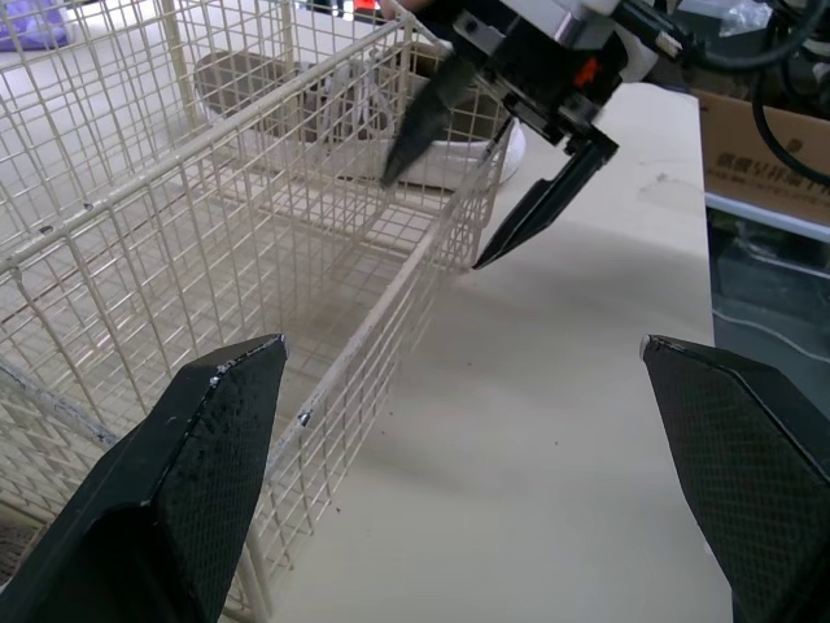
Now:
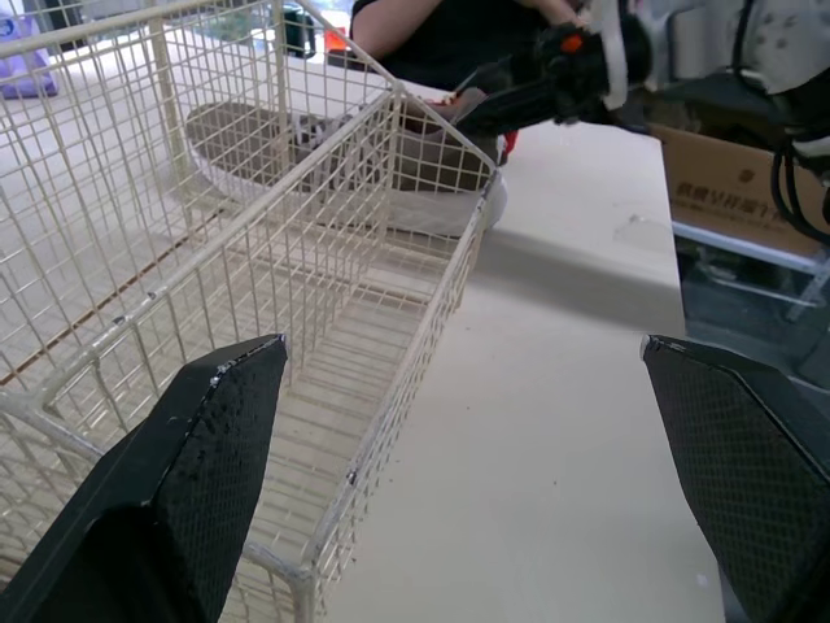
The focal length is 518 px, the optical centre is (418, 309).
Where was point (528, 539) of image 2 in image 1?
[520, 502]
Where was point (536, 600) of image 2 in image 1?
[523, 564]
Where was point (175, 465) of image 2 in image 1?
on the gripper
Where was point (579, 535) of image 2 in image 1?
[575, 500]
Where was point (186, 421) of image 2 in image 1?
on the gripper
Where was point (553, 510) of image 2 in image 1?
[549, 474]
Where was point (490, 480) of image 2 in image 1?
[485, 440]
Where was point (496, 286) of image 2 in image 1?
hidden
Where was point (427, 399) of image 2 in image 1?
[424, 354]
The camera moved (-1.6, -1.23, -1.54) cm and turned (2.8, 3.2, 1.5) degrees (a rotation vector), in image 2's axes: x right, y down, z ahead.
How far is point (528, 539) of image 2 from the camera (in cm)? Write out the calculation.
In image 1: (520, 502)
Lens distortion: small
Without the rotation = (520, 502) rotated by (-2.8, -3.2, -1.5) degrees = (497, 527)
Disparity in x = 497 - 528 = -31 px
Pixels from centre = 497 - 418 = 79 px
Depth = (focal length * move right - pixels from centre * move ahead) / disparity = (518 * (-1.6) - 79 * (-1.54)) / (-31) = (-828.8 - (-121.66)) / (-31) = -707.14 / (-31) = 22.8 cm
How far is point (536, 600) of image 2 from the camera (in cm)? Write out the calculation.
In image 1: (523, 564)
Lens distortion: small
Without the rotation = (523, 564) rotated by (-2.8, -3.2, -1.5) degrees = (503, 591)
Disparity in x = 503 - 536 = -33 px
Pixels from centre = 503 - 418 = 85 px
Depth = (focal length * move right - pixels from centre * move ahead) / disparity = (518 * (-1.6) - 85 * (-1.54)) / (-33) = (-828.8 - (-130.9)) / (-33) = -697.9 / (-33) = 21.1 cm
